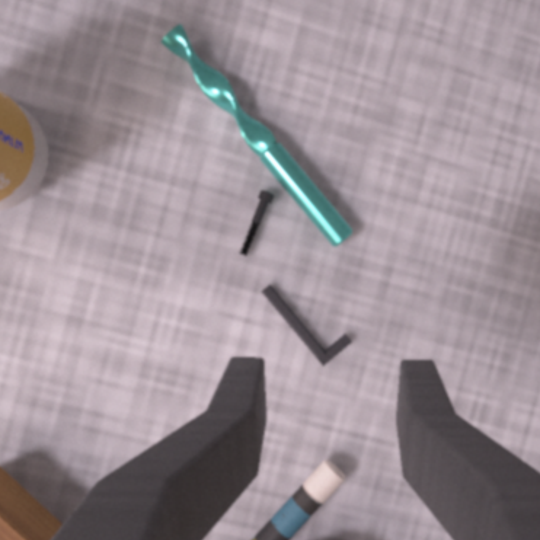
- the hex key sideways distance from gripper: 0.5 in to the left
- the marker lateral position vs fingertips: 0.7 in to the left
- the hex key distance from viewpoint: 10.1 in
- the drill bit offset from the fingertips along pointing direction: 5.4 in
